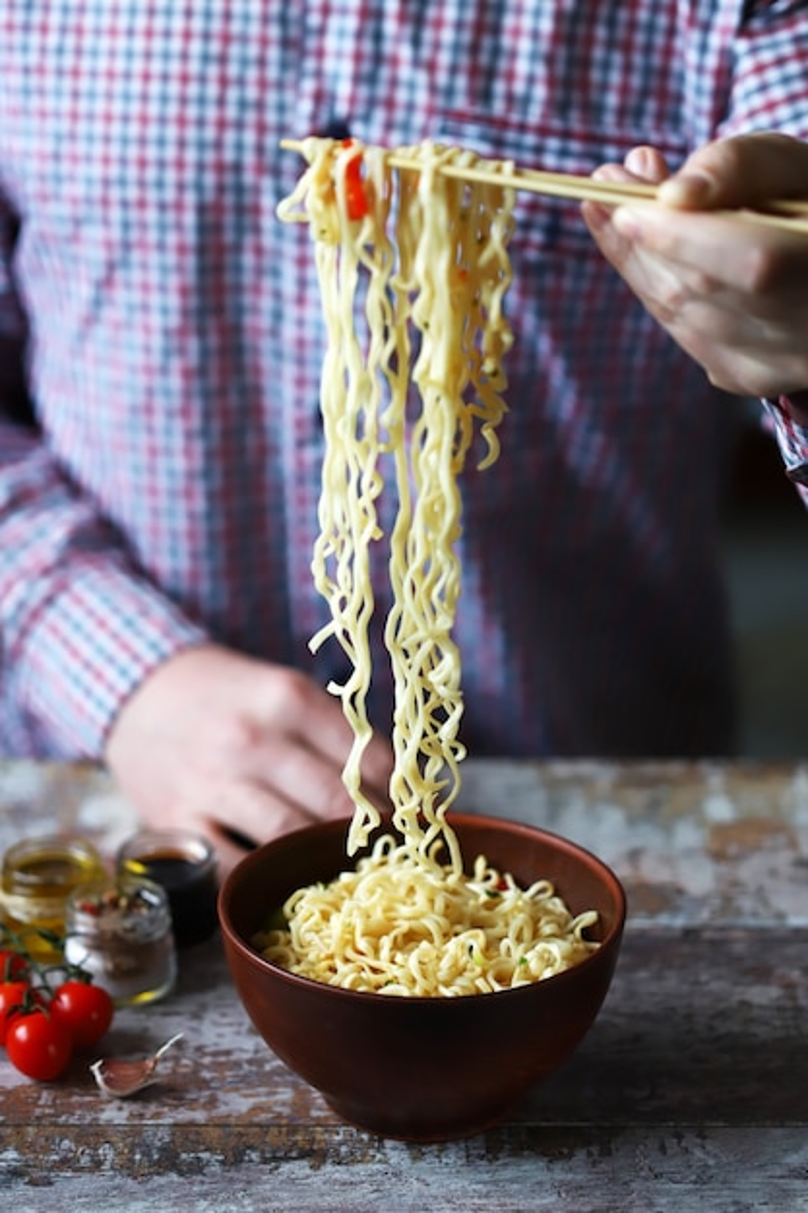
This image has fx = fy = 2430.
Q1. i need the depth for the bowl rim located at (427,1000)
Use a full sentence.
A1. From the lens, the bowl rim located at (427,1000) is about 80.7 centimetres away.

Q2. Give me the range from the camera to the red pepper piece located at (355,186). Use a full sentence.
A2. Seen from the camera, the red pepper piece located at (355,186) lies at a depth of 86.6 centimetres.

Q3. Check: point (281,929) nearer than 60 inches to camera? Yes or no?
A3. yes

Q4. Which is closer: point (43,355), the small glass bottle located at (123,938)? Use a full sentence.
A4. Weighing point (43,355) against the small glass bottle located at (123,938) for camera distance, the nearer is the small glass bottle located at (123,938).

